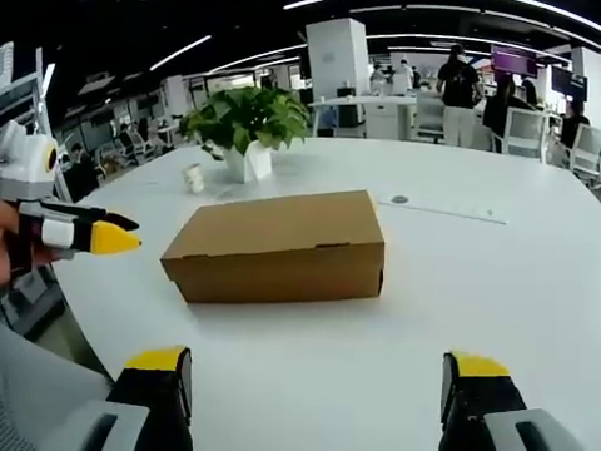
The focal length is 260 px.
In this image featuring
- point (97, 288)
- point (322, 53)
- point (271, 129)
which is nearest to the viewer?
point (97, 288)

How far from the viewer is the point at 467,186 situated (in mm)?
592

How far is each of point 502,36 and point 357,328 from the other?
704.6 centimetres

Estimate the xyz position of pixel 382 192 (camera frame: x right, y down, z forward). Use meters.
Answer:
(0.197, -0.080, 0.614)

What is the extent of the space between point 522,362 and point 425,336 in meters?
0.132

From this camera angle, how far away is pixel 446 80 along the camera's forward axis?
2130 millimetres

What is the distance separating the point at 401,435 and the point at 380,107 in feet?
10.756

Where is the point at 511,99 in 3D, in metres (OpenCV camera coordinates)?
(2.009, -1.240, 1.736)

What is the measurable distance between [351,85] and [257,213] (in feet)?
17.240

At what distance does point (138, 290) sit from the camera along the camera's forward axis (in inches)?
16.18

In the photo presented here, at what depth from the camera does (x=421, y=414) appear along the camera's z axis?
185 millimetres

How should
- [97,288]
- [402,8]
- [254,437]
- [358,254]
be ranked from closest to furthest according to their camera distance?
[254,437] < [358,254] < [97,288] < [402,8]

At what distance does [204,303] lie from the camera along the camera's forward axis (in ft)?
1.205

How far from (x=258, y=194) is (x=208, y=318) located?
421mm

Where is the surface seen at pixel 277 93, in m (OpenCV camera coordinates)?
(-0.071, -0.382, 0.698)

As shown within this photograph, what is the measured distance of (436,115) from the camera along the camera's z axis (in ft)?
8.616

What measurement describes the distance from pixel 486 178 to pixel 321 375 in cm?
70.6

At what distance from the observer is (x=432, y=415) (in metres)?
0.180

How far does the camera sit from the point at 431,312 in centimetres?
29.2

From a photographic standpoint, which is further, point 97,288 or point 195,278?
point 97,288

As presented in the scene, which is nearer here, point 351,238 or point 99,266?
point 351,238

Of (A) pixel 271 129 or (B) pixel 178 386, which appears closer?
(B) pixel 178 386

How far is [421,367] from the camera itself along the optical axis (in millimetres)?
231
